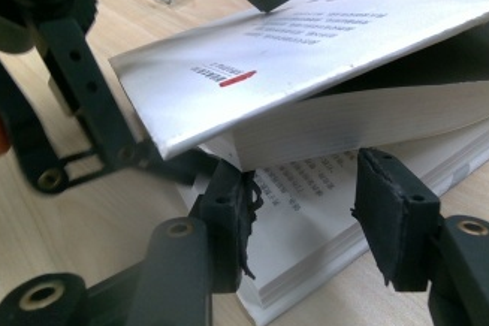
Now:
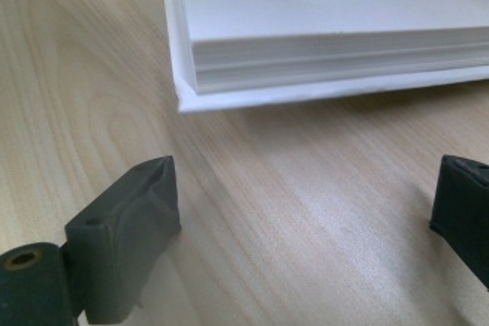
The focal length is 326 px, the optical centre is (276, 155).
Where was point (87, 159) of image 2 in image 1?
hidden
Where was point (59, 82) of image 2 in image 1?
[65, 244]
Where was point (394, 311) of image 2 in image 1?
out of view
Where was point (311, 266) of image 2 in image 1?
out of view
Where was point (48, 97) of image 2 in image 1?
[58, 261]
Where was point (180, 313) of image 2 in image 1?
out of view
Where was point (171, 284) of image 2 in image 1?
out of view
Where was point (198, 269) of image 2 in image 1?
out of view
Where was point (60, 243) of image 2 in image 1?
on the gripper
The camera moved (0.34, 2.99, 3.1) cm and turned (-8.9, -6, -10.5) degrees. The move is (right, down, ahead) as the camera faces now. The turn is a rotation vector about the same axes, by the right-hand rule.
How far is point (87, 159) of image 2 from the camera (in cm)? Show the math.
Match in image 1: hidden, so can't triangulate
Depth ≈ 11.5 cm
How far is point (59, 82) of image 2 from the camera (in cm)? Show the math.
Match in image 1: (65, 244)
Lens distortion: small
With the camera's turn undone = (65, 244) rotated by (8.9, 6, 10.5) degrees = (107, 155)
Parallax in y = 155 - 82 = 73 px
Pixels from centre = 155 - 155 = 0 px
Depth = (focal length × move down - pixels from centre × move ahead) / parallax = (326 × 2.99 - 0 × 3.1) / 73 = (974.74 - 0) / 73 = 974.74 / 73 = 13.4 cm
